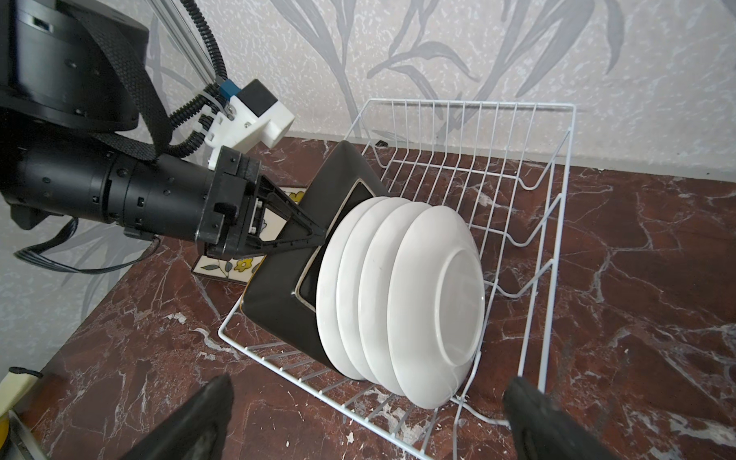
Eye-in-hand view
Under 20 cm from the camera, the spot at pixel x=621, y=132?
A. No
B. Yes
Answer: A.
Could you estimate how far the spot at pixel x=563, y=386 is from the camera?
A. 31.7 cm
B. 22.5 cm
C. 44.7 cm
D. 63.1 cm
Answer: A.
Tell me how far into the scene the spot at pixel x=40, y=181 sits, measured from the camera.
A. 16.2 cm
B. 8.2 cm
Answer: A.
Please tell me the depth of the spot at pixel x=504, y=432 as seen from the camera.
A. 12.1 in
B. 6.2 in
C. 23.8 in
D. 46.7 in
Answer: A.
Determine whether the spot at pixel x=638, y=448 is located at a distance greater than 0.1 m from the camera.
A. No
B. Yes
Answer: B.
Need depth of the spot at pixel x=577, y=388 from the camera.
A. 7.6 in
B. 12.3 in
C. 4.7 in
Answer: B.
